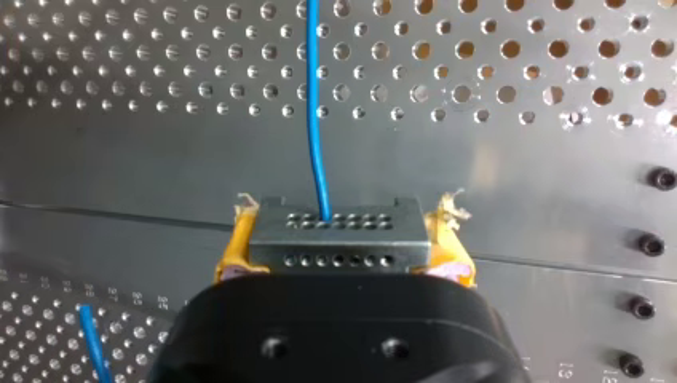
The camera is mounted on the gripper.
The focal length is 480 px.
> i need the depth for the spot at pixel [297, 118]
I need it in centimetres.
25.8 cm.
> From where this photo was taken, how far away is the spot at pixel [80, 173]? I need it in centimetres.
31.3 cm.
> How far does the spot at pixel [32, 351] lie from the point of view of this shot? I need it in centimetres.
36.4 cm.
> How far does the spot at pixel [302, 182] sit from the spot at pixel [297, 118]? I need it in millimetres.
35 mm.
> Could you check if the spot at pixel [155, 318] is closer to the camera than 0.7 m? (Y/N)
Y.
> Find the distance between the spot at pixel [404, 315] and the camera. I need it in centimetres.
7.8 cm.
